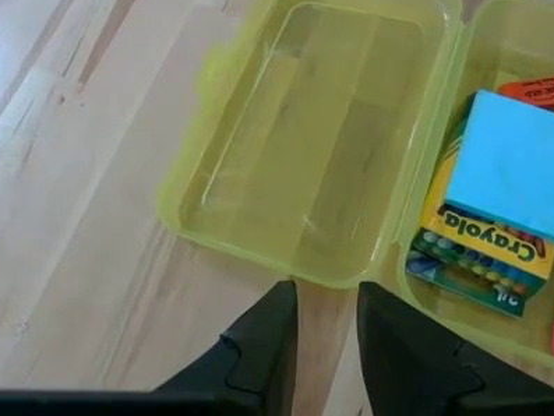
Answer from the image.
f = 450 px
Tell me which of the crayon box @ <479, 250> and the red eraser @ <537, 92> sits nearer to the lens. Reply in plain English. It's the crayon box.
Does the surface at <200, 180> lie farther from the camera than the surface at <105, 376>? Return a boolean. True
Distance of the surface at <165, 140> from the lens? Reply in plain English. 30.5 centimeters from the camera.
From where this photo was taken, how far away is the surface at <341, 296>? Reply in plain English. About 26.4 centimeters from the camera.
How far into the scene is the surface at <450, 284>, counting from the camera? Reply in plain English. It's about 25.7 centimeters away.
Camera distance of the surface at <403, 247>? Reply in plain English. About 27.0 centimeters.
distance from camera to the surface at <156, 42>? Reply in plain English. Depth: 33.3 centimeters.
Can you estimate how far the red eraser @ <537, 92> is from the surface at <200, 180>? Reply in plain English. That's roughly 23.0 centimeters.
